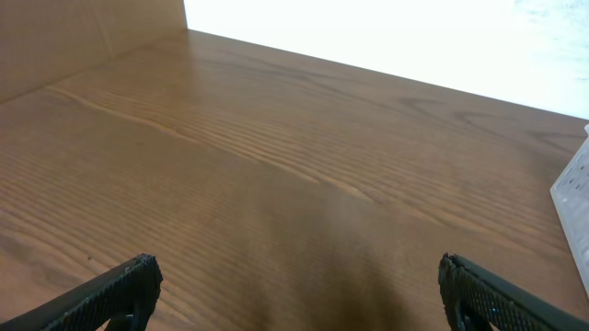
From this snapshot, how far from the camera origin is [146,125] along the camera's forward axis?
401mm

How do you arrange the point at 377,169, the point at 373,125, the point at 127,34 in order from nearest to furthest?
1. the point at 377,169
2. the point at 373,125
3. the point at 127,34

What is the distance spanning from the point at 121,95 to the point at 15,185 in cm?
20.0

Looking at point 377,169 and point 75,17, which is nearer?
point 377,169

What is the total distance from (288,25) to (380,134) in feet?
1.089

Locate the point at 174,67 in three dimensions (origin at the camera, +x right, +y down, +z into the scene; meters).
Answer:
(-0.223, -0.180, 0.543)

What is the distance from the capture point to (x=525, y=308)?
0.200ft

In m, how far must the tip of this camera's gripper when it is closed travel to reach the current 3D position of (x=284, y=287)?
0.163

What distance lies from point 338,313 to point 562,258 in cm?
23.1

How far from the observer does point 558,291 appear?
257mm

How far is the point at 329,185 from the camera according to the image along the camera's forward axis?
338 mm

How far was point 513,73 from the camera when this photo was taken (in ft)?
1.633

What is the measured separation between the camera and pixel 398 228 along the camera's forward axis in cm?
29.8

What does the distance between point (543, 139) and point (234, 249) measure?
474mm

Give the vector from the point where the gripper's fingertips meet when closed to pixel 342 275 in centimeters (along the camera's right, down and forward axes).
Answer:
(4.0, 6.0, 16.0)

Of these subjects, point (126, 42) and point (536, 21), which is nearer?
point (536, 21)

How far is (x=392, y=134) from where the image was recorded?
423 millimetres

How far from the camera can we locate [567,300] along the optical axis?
9.94 inches

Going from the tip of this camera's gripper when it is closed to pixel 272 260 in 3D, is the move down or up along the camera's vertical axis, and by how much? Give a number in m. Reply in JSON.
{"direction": "down", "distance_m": 0.049}

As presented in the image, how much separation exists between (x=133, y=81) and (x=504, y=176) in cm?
56.7

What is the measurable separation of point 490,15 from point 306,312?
1.685 feet

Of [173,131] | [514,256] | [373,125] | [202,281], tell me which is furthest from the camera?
[373,125]

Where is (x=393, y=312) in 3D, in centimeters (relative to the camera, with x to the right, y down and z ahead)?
(7.6, 11.5, 23.5)

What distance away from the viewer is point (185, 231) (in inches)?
10.94

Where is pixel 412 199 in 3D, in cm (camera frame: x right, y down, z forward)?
(12.8, 3.6, 33.1)

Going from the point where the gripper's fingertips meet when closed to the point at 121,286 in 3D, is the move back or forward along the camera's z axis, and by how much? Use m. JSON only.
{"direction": "back", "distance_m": 0.019}

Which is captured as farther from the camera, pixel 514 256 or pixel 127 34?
pixel 127 34
